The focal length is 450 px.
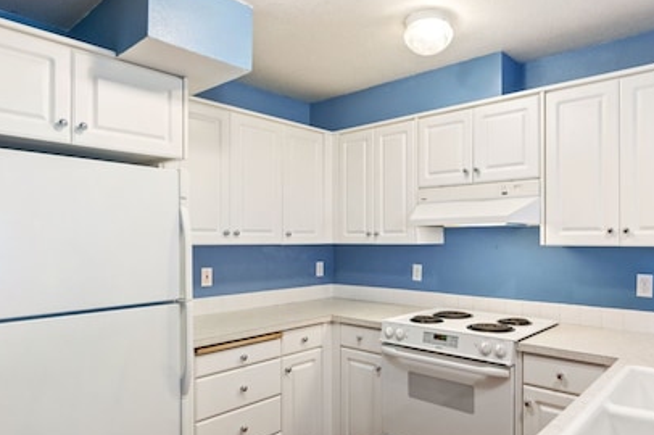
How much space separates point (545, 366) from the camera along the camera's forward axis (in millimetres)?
1898

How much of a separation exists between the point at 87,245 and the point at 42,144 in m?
0.53

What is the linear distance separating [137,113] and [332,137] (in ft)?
5.28

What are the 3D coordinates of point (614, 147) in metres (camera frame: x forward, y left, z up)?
(2.04, -1.39, 0.34)

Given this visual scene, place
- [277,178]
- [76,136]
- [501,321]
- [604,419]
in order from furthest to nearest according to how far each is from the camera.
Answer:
[277,178] > [501,321] > [76,136] > [604,419]

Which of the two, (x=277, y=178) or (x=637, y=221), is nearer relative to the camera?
(x=637, y=221)

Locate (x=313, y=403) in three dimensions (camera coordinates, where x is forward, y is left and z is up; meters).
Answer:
(2.76, 0.07, -1.16)

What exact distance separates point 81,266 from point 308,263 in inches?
80.0

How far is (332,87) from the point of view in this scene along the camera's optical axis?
11.5 ft

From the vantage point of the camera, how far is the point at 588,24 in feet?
7.51

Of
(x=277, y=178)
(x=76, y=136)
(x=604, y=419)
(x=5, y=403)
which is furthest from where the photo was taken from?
(x=277, y=178)

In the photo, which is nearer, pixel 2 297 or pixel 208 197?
pixel 2 297

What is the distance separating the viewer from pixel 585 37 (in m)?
2.43

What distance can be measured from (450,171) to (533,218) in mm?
604

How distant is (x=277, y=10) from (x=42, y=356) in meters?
1.81

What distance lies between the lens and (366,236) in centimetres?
318

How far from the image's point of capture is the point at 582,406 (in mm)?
1167

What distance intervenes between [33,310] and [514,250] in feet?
7.88

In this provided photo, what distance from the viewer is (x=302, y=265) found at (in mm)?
3585

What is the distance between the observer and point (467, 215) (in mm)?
2480

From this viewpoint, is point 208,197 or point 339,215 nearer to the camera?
point 208,197

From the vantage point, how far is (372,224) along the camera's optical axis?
3134 mm

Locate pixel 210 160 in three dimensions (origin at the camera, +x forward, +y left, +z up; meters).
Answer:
(2.79, 0.67, 0.33)
